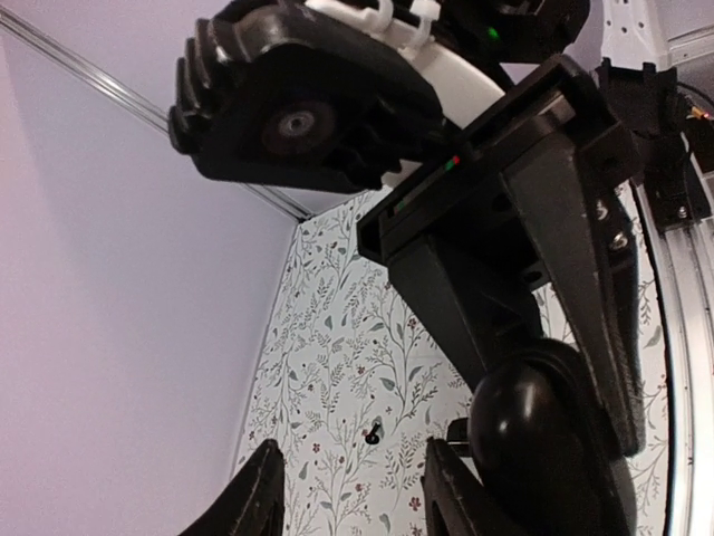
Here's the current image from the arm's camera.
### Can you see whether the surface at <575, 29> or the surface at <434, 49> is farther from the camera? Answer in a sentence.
The surface at <575, 29> lies farther out.

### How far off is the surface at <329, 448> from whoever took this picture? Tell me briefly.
Approximately 51.6 cm.

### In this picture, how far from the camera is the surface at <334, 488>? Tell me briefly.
47.2 cm from the camera.

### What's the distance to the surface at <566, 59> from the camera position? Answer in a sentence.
I'd say 8.8 cm.

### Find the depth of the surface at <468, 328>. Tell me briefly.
Roughly 9.8 cm.

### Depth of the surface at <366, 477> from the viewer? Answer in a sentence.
The surface at <366, 477> sits about 44.7 cm away.

